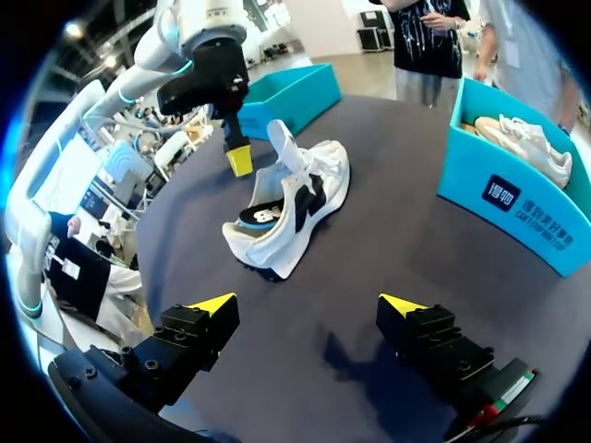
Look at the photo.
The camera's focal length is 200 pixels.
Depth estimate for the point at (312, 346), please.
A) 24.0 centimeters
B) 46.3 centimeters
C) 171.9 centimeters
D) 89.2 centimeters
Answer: A) 24.0 centimeters
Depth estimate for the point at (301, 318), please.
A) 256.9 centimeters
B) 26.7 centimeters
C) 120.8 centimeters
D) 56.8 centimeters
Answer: B) 26.7 centimeters
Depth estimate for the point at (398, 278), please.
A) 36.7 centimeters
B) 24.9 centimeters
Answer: B) 24.9 centimeters
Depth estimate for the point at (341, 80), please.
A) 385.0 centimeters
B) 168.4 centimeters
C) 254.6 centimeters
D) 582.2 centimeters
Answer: C) 254.6 centimeters
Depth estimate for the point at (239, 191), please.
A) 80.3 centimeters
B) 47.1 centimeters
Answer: B) 47.1 centimeters
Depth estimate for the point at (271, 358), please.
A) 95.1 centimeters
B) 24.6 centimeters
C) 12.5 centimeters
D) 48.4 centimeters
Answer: B) 24.6 centimeters
